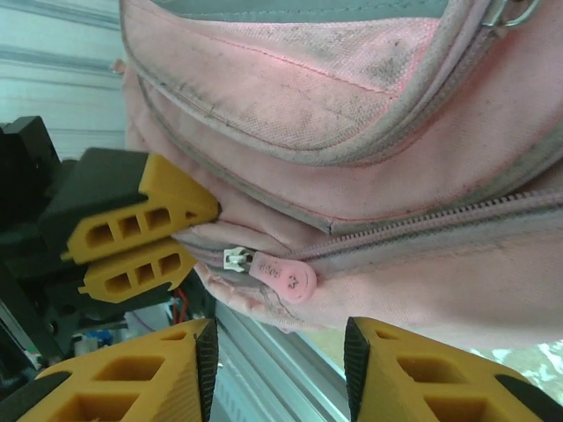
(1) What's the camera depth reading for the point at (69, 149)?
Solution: 59.5 centimeters.
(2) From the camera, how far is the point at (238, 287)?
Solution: 14.7 centimeters.
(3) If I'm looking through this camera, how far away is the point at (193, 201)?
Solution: 14.2 centimeters.
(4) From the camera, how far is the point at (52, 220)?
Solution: 12.2 centimeters.
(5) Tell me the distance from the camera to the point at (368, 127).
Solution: 10.0 centimeters.
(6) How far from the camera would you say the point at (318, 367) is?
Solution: 22.9 centimeters.
